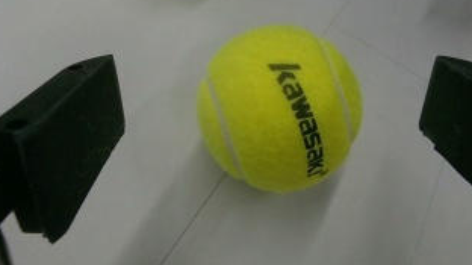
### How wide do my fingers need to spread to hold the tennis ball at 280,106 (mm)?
57 mm

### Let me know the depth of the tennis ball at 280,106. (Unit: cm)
10.6 cm

